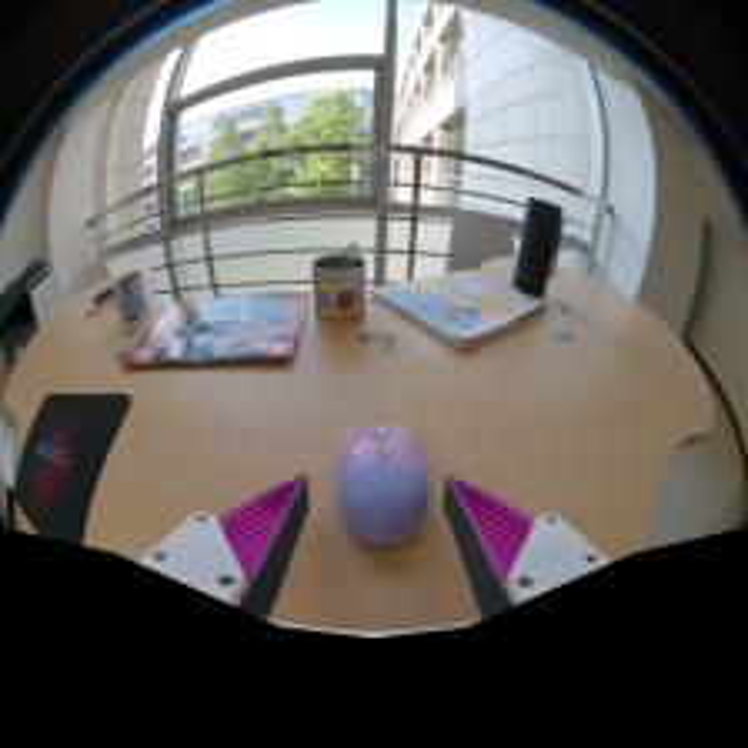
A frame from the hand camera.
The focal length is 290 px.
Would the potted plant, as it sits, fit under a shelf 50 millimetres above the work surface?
nope

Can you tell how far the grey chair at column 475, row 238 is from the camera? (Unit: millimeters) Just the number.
1172

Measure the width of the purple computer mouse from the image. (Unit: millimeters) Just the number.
54

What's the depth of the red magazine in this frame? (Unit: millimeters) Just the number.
379

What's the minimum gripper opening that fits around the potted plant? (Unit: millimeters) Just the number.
65

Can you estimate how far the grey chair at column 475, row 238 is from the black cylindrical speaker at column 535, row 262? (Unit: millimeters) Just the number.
773

